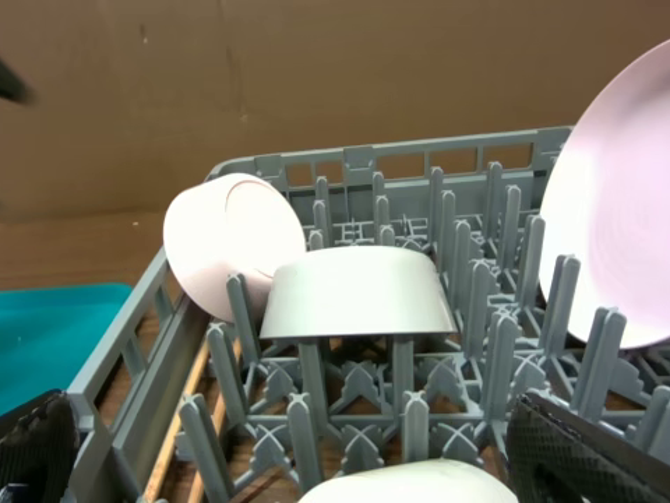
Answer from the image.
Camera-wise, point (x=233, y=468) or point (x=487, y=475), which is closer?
point (x=487, y=475)

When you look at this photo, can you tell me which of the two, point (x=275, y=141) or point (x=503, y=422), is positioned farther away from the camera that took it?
point (x=275, y=141)

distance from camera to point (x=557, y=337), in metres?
~0.310 m

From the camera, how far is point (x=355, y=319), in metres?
~0.225 m

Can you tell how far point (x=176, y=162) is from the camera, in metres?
~0.602 m

